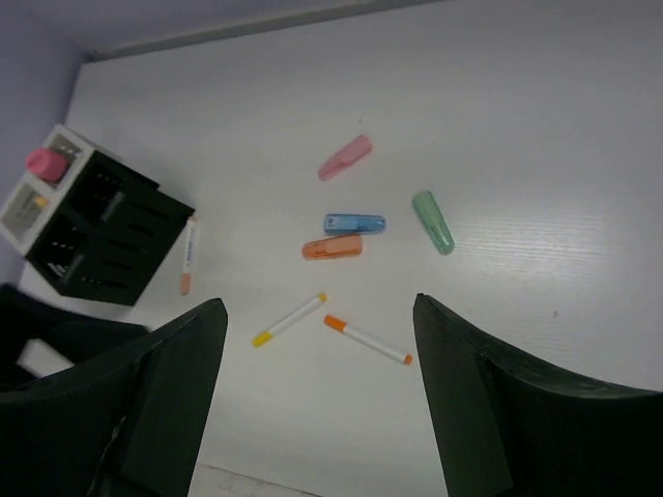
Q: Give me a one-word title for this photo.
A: Markers
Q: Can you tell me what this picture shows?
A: A robot's dark gripper is held over a pale tabletop scattered with colourful markers and pens, with a black and white organizer off to the left.
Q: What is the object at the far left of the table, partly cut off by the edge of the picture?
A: It looks like a black and white box-like holder with open compartments and a pink item in one of them.
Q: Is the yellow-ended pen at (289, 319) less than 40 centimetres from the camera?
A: No
